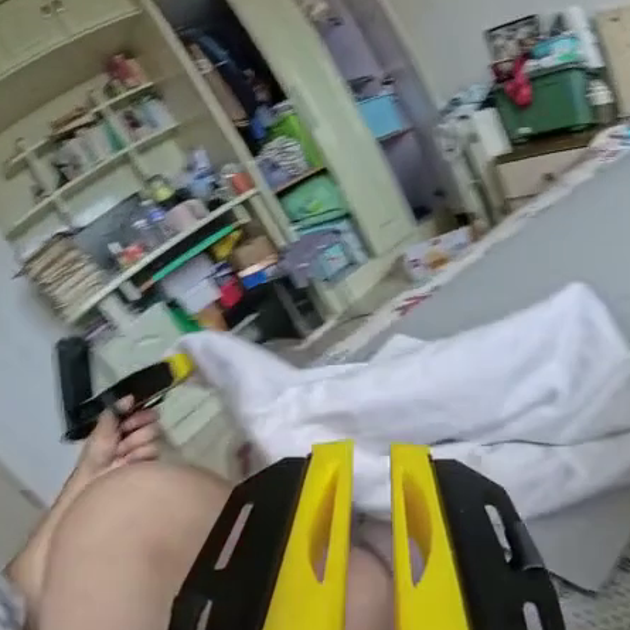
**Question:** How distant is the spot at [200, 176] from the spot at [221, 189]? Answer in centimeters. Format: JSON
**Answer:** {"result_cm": 23.8}

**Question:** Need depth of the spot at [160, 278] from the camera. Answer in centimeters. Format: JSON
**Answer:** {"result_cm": 195.2}

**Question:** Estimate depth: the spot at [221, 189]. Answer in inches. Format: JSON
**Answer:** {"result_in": 86.6}

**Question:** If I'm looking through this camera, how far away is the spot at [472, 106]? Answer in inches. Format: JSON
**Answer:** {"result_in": 70.9}

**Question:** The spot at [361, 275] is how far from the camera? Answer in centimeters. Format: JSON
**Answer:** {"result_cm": 241.0}

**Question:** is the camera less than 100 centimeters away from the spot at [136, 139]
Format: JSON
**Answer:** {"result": false}

